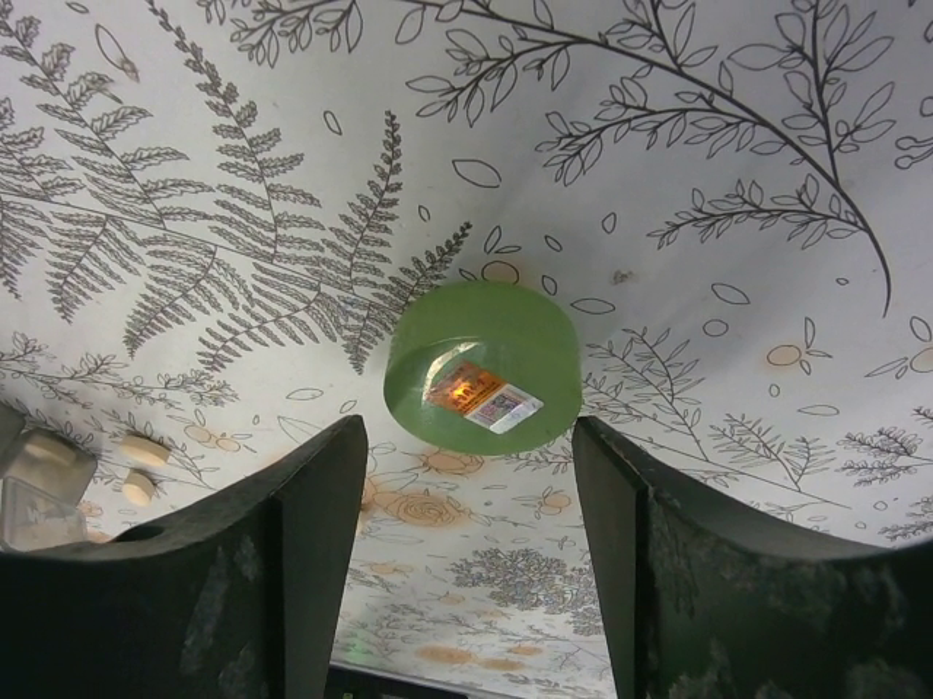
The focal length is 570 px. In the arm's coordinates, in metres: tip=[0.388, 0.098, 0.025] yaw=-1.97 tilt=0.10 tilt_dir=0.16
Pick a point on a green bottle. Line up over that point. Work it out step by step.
Green bottle: at (484, 356)
Where the gripper would land: (465, 429)
Gap right in the picture ≈ 0.005 m
Gap up in the picture ≈ 0.029 m
Picture right, in the arm's axes = (cos(yaw), sin(yaw)) = (cos(-1.97), sin(-1.97)) = (-0.389, -0.921)
Picture up, in the arm's axes = (-sin(yaw), cos(yaw)) = (0.921, -0.389)
Move = gap right × picture right + gap up × picture up = 0.005 × (-0.389, -0.921) + 0.029 × (0.921, -0.389) = (0.025, -0.016) m
Goal = tip + move = (0.388, 0.098) + (0.025, -0.016) = (0.413, 0.082) m
Distance to move = √(0.025² + (-0.016)²) = 0.030 m
Lined up before the move (within 0.02 m)? 0.030 ≥ 0.02, so no
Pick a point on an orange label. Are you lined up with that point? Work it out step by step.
Orange label: at (461, 389)
Where the gripper would land: (465, 429)
Gap right in the picture ≈ 0.000 m
Gap up in the picture ≈ 0.018 m
Picture right, in the arm's axes = (cos(yaw), sin(yaw)) = (cos(-1.97), sin(-1.97)) = (-0.389, -0.921)
Picture up, in the arm's axes = (-sin(yaw), cos(yaw)) = (0.921, -0.389)
Move = gap right × picture right + gap up × picture up = 0.000 × (-0.389, -0.921) + 0.018 × (0.921, -0.389) = (0.017, -0.007) m
Goal = tip + move = (0.388, 0.098) + (0.017, -0.007) = (0.405, 0.091) m
Distance to move = √(0.017² + (-0.007)²) = 0.018 m
Lined up (within 0.02 m)? 0.018 < 0.02, so yes
